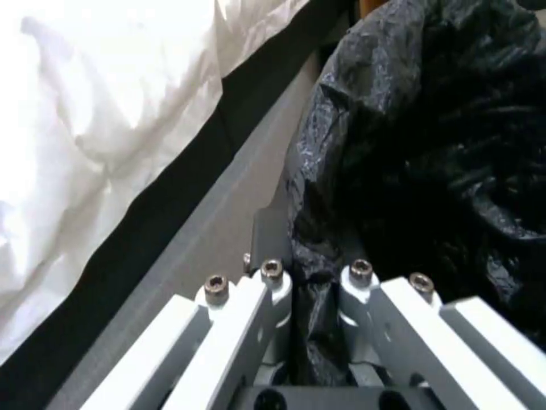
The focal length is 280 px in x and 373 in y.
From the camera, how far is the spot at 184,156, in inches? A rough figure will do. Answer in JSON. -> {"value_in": 18}
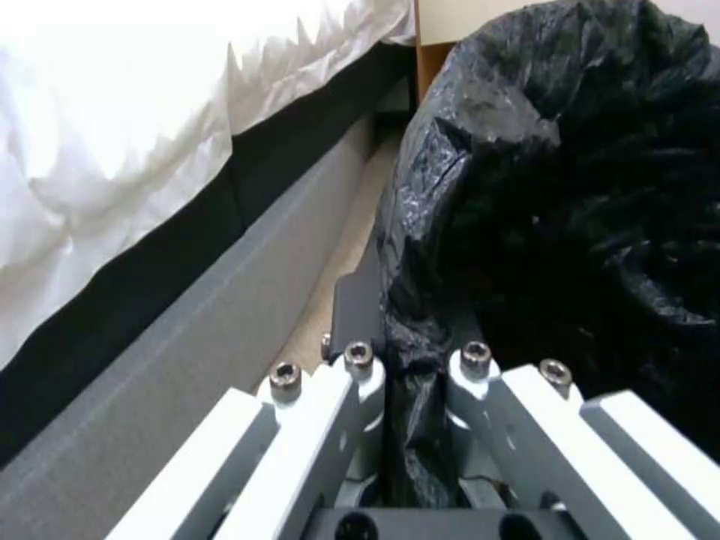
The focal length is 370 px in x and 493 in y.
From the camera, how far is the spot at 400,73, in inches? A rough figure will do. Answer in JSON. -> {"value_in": 45}
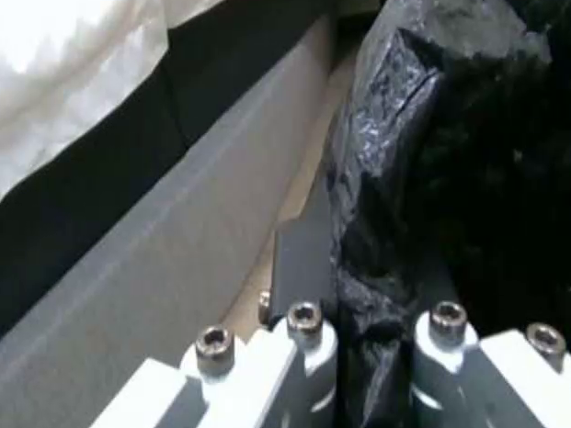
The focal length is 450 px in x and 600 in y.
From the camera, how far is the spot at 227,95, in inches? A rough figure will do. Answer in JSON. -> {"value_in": 26}
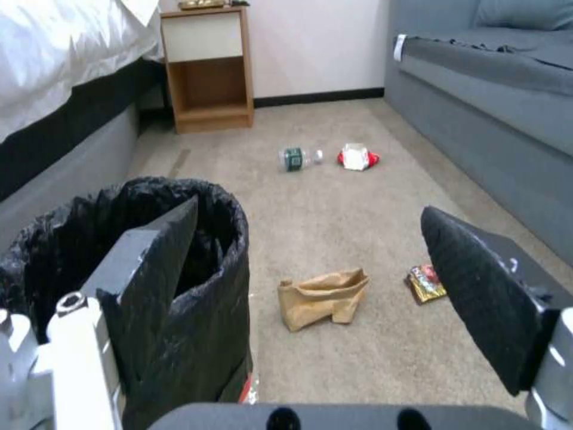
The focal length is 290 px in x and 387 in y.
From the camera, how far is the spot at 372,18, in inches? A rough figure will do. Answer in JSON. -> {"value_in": 65}
